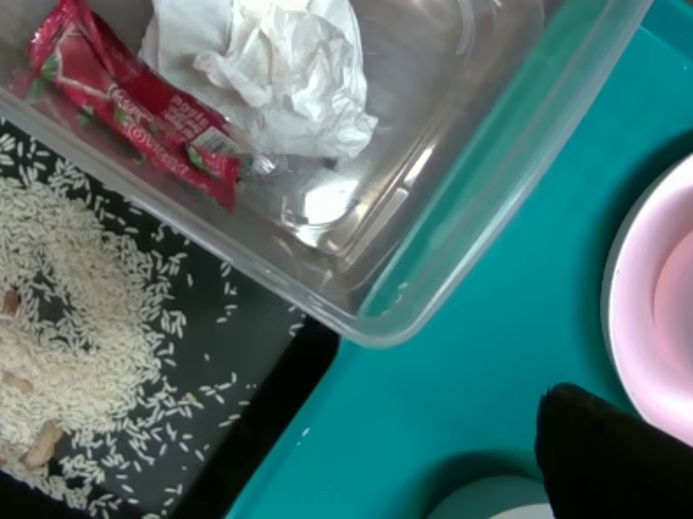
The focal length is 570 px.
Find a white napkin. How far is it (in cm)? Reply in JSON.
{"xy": [253, 34], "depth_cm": 25.3}
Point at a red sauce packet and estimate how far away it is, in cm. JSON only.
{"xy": [109, 83], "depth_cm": 24.4}
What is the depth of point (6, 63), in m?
0.258
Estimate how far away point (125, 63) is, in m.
0.260
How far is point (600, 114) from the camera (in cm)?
30.2
